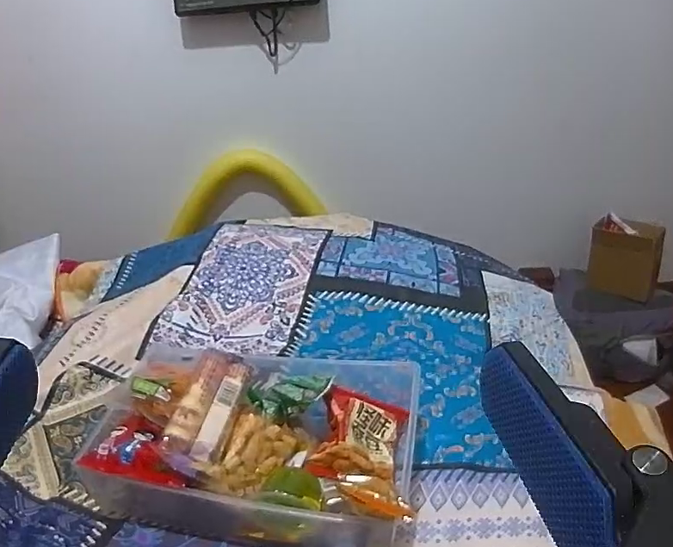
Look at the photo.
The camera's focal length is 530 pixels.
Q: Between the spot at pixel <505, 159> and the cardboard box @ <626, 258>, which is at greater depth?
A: spot at pixel <505, 159>
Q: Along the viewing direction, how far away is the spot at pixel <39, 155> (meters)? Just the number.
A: 1.52
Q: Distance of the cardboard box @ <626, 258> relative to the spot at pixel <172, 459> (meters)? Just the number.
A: 1.26
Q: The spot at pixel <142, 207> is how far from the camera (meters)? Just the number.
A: 1.59
